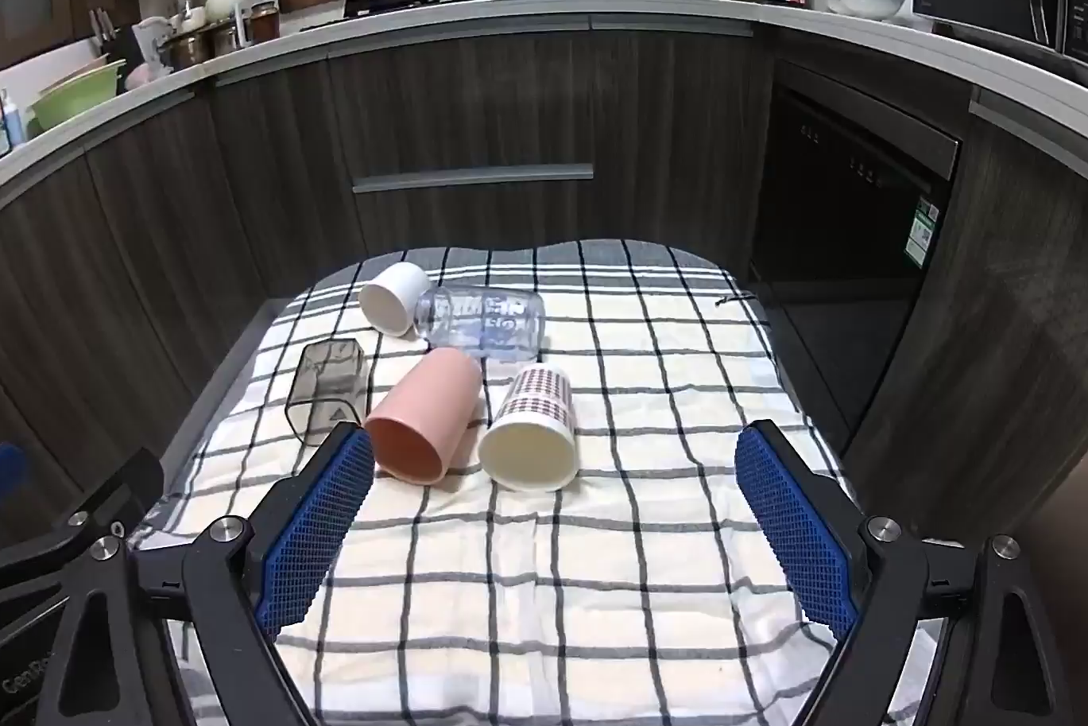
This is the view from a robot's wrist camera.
[request] Raising the minimum range of a depth filter until one of the pink cup at (x=416, y=429) or the white cup at (x=389, y=296) is dropped, which goes first?
[reply] the pink cup
[request] In OpenGL-style texture coordinates with v = 0 at the bottom of the image, which has the smaller v, the white cup at (x=389, y=296) or the pink cup at (x=416, y=429)?
[reply] the pink cup
[request] Were both items moved onto the same ray from the camera without changing their distances, which would be the occluder, the white cup at (x=389, y=296) or the pink cup at (x=416, y=429)?
[reply] the pink cup
